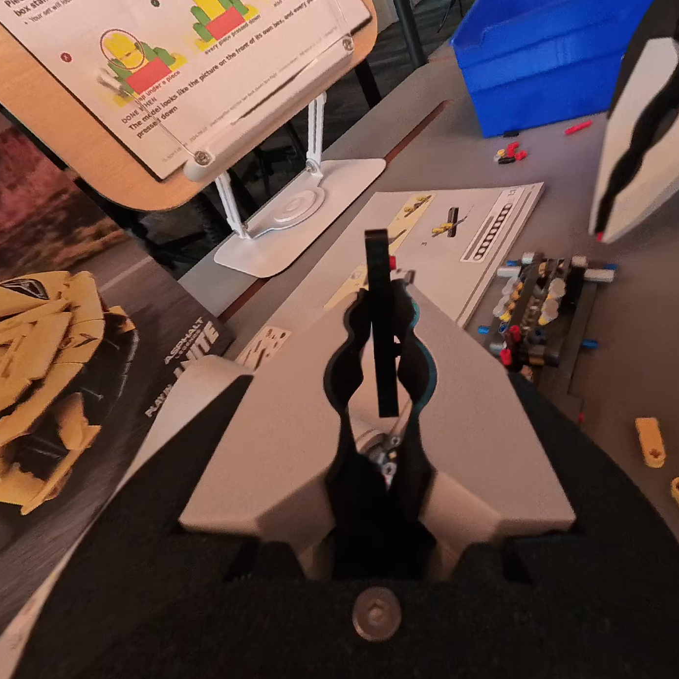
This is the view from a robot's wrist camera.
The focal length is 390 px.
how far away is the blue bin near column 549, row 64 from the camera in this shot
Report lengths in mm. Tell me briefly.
About 340 millimetres from the camera.
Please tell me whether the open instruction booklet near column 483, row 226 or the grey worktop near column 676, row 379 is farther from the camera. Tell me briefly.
The open instruction booklet, it's more distant.
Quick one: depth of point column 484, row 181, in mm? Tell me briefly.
About 374 millimetres from the camera.
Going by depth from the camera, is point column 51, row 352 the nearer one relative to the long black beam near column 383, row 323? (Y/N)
N
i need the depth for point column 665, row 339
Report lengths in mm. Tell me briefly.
It's about 197 millimetres away.
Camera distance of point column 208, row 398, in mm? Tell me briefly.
It's 306 millimetres away.
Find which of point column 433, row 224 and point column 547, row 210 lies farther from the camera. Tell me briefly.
It's point column 433, row 224.
